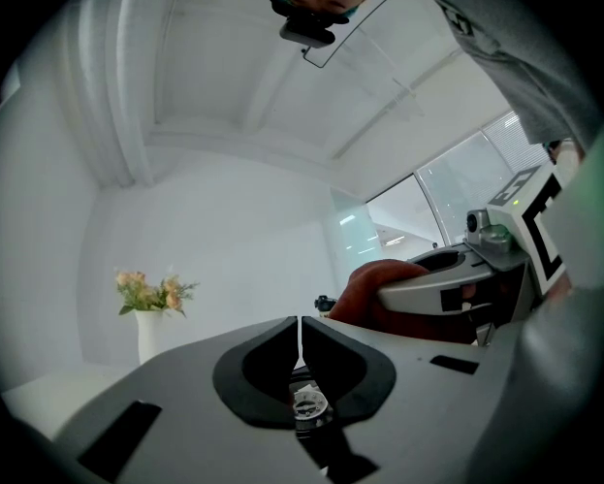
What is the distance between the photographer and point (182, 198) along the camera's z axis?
0.93 metres

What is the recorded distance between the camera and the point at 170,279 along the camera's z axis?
298mm

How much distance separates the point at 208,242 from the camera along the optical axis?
94.9 centimetres

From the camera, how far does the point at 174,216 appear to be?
86.5 cm

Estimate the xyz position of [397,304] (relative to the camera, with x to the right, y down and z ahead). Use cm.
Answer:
(8.2, 5.3, 10.8)

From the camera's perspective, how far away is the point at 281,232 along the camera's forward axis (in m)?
1.30

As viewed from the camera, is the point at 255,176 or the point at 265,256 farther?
the point at 255,176

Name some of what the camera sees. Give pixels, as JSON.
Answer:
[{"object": "cloth", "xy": [369, 290]}]

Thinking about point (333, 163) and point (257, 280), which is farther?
point (333, 163)

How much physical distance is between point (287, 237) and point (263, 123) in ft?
5.59

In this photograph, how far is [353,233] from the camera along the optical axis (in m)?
1.86

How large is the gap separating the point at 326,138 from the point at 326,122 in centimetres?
25.1

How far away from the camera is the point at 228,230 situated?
1.05m

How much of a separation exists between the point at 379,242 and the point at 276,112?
95.00 inches

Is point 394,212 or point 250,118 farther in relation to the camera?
point 394,212

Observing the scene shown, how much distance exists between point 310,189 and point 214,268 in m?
1.33

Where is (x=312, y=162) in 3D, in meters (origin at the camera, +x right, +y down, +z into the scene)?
(0.154, -1.144, 1.957)

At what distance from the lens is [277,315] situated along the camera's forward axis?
1.04 meters
